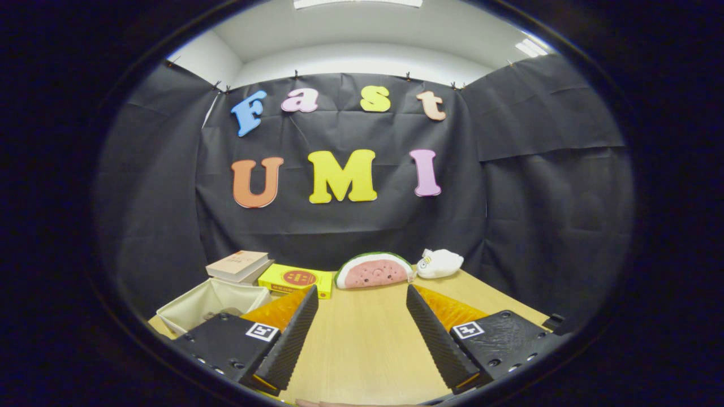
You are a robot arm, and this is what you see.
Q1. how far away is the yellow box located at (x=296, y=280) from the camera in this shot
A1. About 56.8 centimeters from the camera.

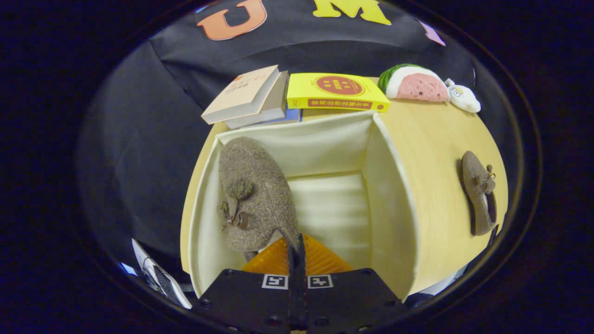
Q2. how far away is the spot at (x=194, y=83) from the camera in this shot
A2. About 50.5 centimeters from the camera.

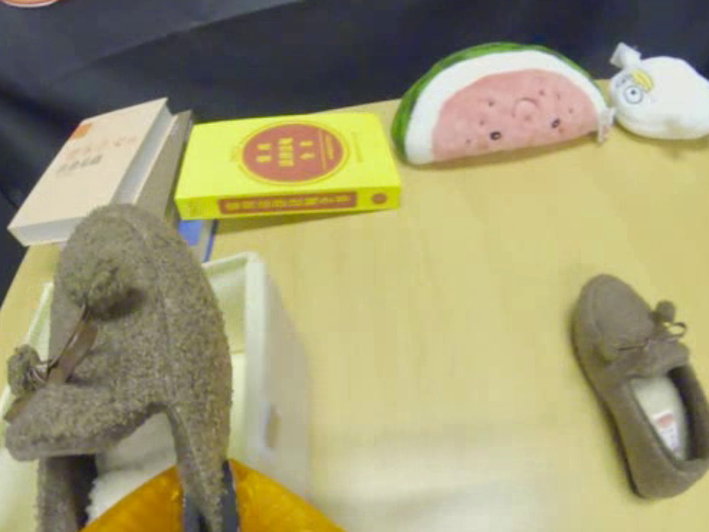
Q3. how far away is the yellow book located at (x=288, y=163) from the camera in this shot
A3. About 54.6 centimeters from the camera.

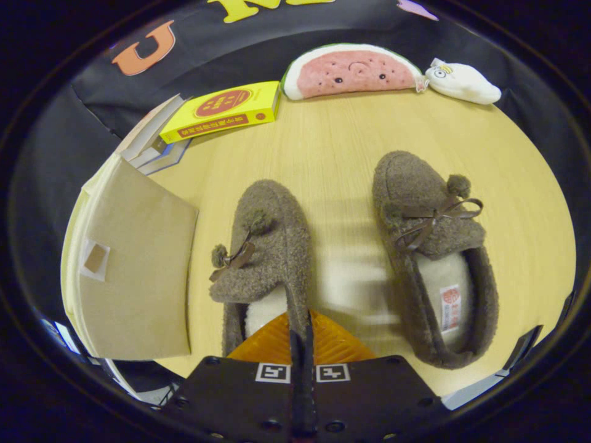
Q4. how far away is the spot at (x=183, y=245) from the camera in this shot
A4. About 23.9 centimeters from the camera.

